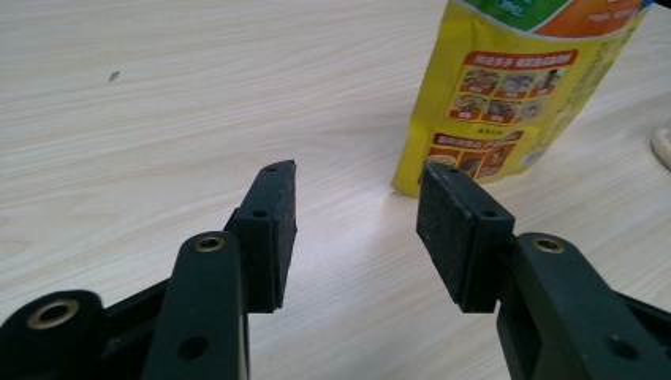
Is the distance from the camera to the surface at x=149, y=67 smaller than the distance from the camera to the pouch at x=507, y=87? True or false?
false
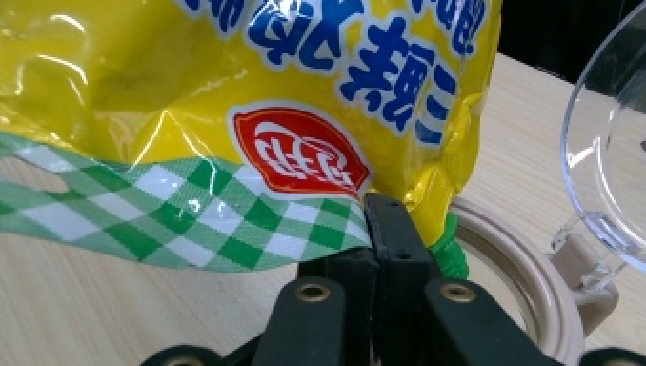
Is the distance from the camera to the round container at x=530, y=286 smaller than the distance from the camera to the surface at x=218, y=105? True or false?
false
